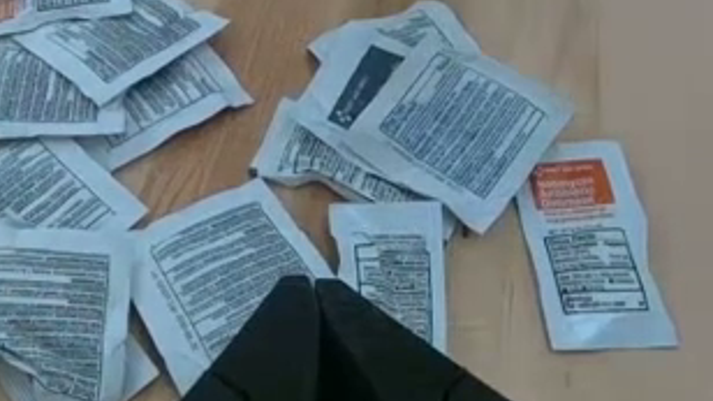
sensor-to-point x=258, y=89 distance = 23.8 cm
deeper of point x=63, y=242 and point x=445, y=135 = Point x=445, y=135
point x=105, y=84 camera distance = 22.1 cm
range delta point x=137, y=12 minus point x=383, y=297 = 4.4 cm
camera-to-point x=158, y=316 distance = 18.7 cm
